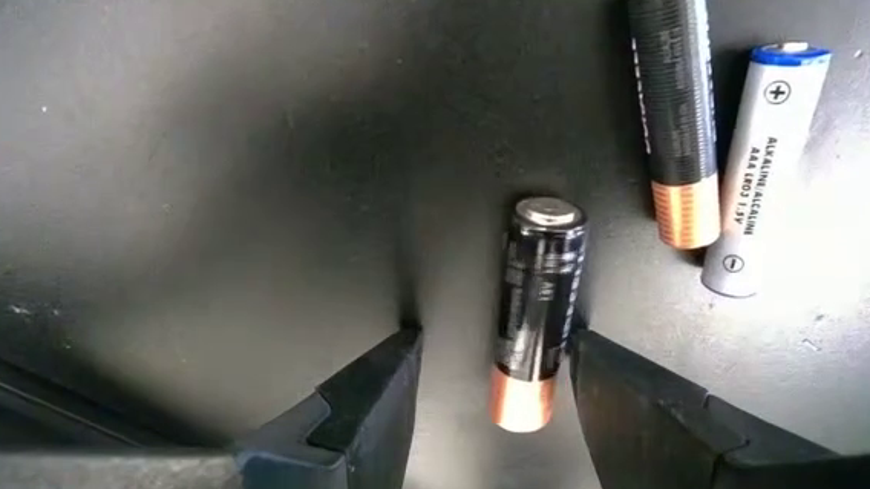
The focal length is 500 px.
<question>To stop the black-and-copper battery at pixel (546, 235) from being pushed sideways into the white battery at pixel (788, 65), which side of the black-and-copper battery at pixel (546, 235) should a stopper go on, left or right, as the camera sees it?
A. left B. right</question>
<answer>B</answer>
<question>Which side edge of the image does the white battery at pixel (788, 65) manage to be nearer to than the black-and-copper battery at pixel (546, 235), left or right?
A. right B. left</question>
<answer>A</answer>
